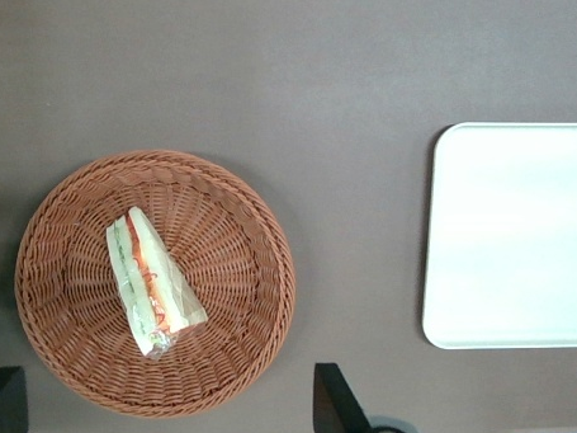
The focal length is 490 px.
Laterally, the sandwich at (151, 282) lies away from the gripper tips by 65 mm left.
With the gripper as reference, the round reddish-brown basket at (65, 328) sits to the left.
Along the gripper's pointing direction, the sandwich at (151, 282) lies ahead of the fingertips by 300 mm.
